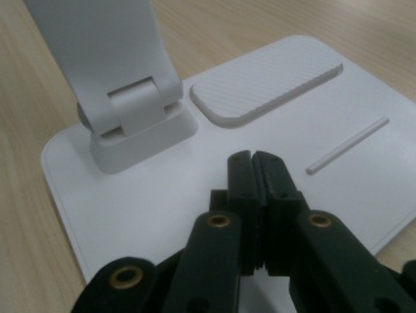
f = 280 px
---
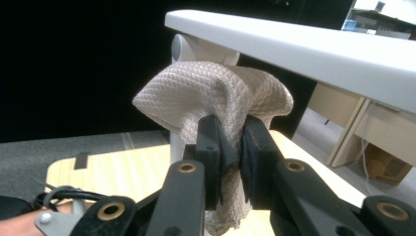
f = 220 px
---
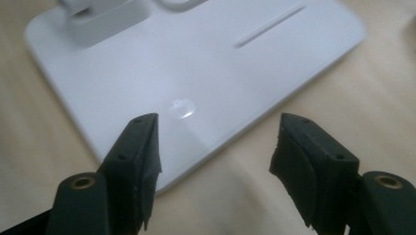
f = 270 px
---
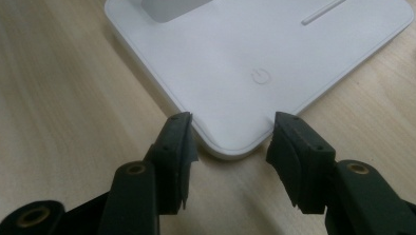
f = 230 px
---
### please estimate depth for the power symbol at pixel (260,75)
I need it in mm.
113 millimetres.

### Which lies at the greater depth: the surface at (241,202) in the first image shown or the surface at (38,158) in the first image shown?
The surface at (38,158) in the first image shown.

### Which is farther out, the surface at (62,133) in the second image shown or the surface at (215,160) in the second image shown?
The surface at (62,133) in the second image shown.

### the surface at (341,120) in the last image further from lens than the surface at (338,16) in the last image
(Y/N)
N.

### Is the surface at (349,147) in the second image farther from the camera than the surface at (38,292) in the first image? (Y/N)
Y.

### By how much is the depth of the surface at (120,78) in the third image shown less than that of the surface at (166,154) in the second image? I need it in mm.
356 millimetres.

